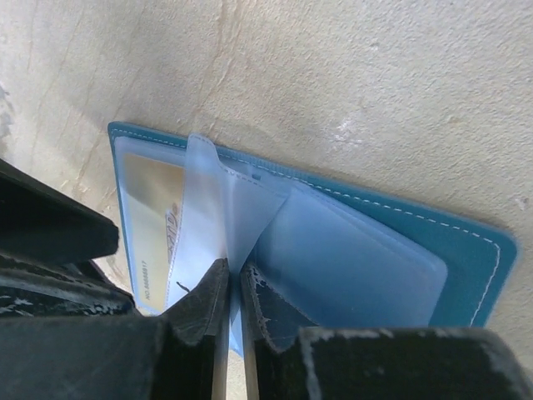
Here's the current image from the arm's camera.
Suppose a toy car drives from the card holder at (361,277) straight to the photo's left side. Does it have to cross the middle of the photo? yes
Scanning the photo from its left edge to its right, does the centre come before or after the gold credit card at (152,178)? after
